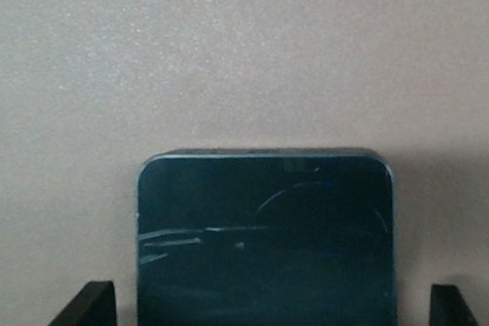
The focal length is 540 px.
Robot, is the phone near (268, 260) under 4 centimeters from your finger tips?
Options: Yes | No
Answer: Yes
